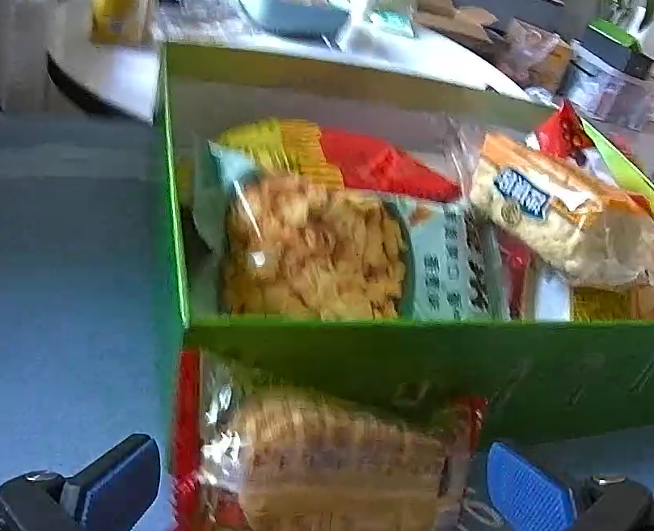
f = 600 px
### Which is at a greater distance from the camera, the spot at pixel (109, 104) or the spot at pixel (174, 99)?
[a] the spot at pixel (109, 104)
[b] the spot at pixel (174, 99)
a

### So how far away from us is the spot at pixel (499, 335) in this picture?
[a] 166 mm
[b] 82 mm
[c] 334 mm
a

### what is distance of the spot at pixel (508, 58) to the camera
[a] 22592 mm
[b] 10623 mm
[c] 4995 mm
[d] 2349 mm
d

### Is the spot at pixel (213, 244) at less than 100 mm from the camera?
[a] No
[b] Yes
a

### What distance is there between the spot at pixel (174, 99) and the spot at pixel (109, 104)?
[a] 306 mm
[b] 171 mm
a

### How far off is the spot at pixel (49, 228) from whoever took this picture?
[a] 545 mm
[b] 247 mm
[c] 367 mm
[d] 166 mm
b

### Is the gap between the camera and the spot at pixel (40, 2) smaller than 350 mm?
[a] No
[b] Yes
a

